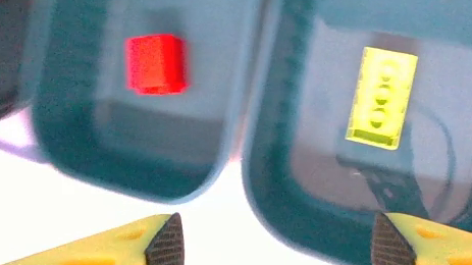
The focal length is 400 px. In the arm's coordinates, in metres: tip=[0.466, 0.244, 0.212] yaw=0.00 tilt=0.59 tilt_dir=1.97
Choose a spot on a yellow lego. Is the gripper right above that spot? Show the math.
Yellow lego: pixel (386, 74)
Going straight down, the gripper lands at: (347, 153)
Error right in the image ≈ 0.029 m
Error up in the image ≈ 0.054 m
Image right, in the arm's axes = (cos(yaw), sin(yaw)) = (cos(0.00), sin(0.00)) = (1.000, 0.000)
Image up, in the arm's axes = (-sin(yaw), cos(yaw)) = (0.000, 1.000)
Move = error right × image right + error up × image up = 0.029 × (1.000, 0.000) + 0.054 × (0.000, 1.000) = (0.029, 0.054) m
Goal = tip + move = (0.466, 0.244) + (0.029, 0.054) = (0.495, 0.298) m
Distance to move = √(0.029² + 0.054²) = 0.061 m
Lined up (within 0.02 m)? 0.061 ≥ 0.02, so no
